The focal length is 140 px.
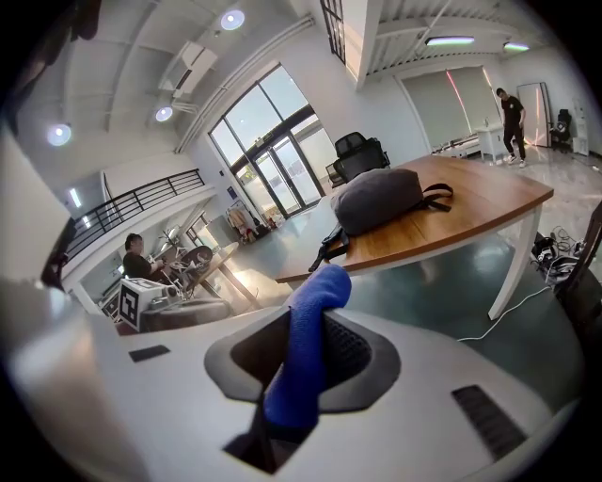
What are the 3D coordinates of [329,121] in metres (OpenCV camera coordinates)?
(0.722, -2.998, 3.074)

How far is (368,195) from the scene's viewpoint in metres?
0.398

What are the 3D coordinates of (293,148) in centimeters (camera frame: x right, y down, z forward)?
(-24.5, -275.7, 399.4)

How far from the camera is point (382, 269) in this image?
344 mm

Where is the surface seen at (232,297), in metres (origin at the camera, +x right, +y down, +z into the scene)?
(-1.229, 1.064, 2.283)

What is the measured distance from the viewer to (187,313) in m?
0.152

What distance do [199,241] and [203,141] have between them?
4.037 metres

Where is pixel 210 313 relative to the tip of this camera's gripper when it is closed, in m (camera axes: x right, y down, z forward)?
(-0.120, 0.052, 0.057)

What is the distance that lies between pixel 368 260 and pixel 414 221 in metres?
0.193

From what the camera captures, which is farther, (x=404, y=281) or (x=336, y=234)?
(x=404, y=281)

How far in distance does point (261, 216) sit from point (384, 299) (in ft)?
16.474

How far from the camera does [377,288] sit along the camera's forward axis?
1.043m

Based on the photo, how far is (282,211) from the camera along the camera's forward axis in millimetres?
5141

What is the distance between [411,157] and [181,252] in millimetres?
5966

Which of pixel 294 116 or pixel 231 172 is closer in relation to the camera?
pixel 294 116

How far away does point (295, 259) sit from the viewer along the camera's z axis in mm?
568

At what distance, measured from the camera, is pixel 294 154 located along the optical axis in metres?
4.097

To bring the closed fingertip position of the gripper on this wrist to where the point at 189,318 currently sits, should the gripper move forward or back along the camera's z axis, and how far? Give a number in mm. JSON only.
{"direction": "forward", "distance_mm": 40}

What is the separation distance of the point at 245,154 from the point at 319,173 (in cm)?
262.7

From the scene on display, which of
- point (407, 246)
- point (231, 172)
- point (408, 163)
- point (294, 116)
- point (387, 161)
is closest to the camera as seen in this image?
point (407, 246)

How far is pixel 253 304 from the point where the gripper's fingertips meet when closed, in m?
2.042

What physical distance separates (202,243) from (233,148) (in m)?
4.032

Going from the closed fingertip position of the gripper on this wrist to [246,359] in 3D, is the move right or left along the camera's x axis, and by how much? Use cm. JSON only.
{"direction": "left", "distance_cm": 2.1}

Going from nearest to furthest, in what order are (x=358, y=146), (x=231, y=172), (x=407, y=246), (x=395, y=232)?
1. (x=407, y=246)
2. (x=395, y=232)
3. (x=358, y=146)
4. (x=231, y=172)

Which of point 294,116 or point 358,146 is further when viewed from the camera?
point 294,116

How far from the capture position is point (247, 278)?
105.83 inches

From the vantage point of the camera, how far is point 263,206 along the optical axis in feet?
17.344
